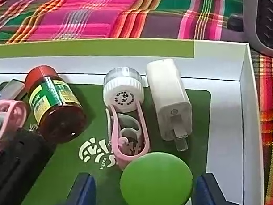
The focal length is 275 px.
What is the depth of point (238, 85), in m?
0.195
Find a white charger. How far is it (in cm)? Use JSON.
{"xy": [170, 104], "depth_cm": 14.7}
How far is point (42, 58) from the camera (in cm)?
21.8
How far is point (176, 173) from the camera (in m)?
0.122
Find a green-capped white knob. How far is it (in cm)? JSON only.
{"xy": [157, 198], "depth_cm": 11.6}
